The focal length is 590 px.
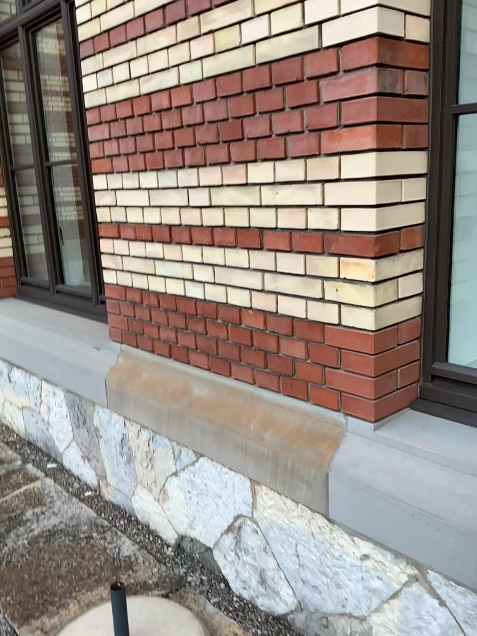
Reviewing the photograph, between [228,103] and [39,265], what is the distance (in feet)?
9.05

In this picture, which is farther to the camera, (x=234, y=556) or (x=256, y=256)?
(x=234, y=556)

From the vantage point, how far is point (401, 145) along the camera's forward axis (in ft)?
5.46

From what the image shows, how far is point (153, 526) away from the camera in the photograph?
271 centimetres

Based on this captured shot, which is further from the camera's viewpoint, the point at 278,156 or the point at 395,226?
the point at 278,156

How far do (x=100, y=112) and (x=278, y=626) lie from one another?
2177 mm

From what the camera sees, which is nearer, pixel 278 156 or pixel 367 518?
pixel 367 518

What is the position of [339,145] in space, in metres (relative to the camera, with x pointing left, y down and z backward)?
(-0.29, -0.49, -1.67)

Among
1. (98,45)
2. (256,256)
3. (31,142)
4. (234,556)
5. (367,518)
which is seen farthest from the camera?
(31,142)

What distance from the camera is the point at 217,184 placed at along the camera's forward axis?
2090 millimetres

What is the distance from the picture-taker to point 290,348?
197 centimetres

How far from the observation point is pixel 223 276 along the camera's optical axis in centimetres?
216

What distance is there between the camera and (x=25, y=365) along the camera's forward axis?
141 inches

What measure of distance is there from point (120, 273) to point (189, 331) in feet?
1.82

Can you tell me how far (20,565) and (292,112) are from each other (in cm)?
213

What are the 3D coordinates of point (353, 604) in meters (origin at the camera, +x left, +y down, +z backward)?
(-0.36, 0.89, -1.84)

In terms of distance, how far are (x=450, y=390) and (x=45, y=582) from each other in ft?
5.79

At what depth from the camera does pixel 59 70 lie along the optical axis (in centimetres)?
413

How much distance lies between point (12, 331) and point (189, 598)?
2.13 m

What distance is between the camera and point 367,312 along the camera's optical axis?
173 cm

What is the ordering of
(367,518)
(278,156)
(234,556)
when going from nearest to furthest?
(367,518) < (278,156) < (234,556)

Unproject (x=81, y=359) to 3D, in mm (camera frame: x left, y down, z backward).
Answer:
(825, 219, -3081)

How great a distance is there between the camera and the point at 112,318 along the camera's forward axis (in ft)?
9.47
